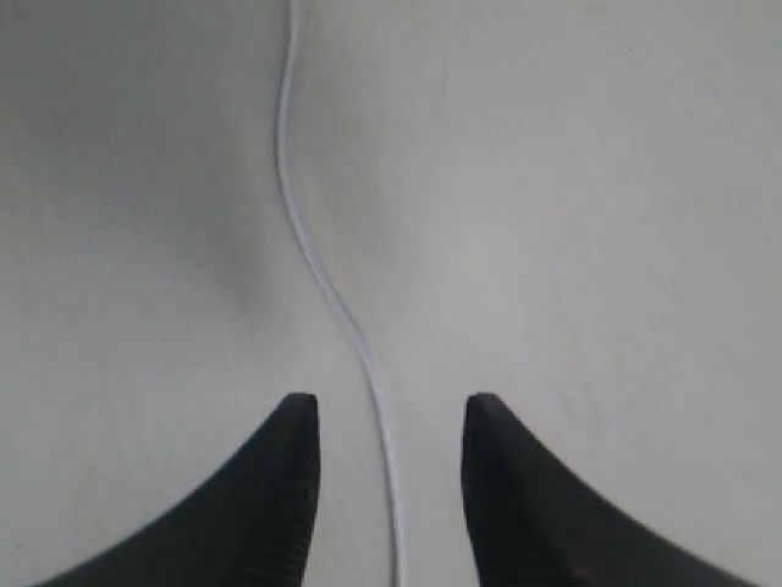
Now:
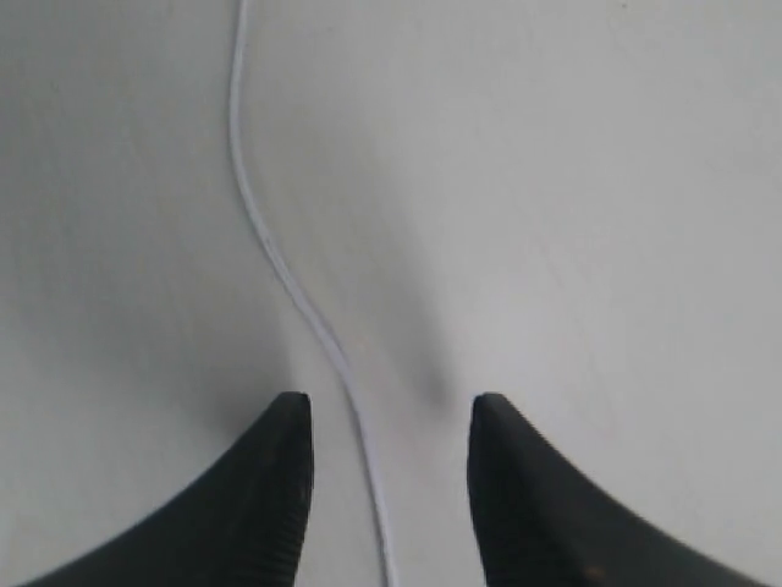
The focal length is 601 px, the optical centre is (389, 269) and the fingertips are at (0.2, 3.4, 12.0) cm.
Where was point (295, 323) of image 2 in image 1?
[325, 318]
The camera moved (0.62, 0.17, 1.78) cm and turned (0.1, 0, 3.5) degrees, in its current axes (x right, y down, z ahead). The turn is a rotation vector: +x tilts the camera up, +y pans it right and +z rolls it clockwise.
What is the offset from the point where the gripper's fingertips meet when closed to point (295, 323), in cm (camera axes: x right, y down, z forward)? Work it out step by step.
Same point in image 1: (325, 318)
Lens distortion: small
Without the rotation = (325, 318) rotated by (-0.1, 0, -3.5) degrees = (328, 323)
Parallax in x = 328 - 295 = 33 px
Pixels from centre = 328 - 389 = -61 px
Depth = (focal length * move right - pixels from centre * move ahead) / parallax = (601 * 0.62 - (-61) * 1.78) / 33 = (372.62 - (-108.58)) / 33 = 481.2 / 33 = 14.6 cm
Right of the camera = (x - centre x) * depth / focal length = (295 - 389) * 14.6 / 601 = -2.3 cm
Down from the camera = (y - centre y) * depth / focal length = (323 - 269) * 14.6 / 601 = 1.3 cm
From the fingertips = (right, down, depth) - fingertips = (-2.3, 1.3, 14.6) - (0.2, 3.4, 12.0) = (-2.5, -2.1, 2.6) cm
Between the fingers? no
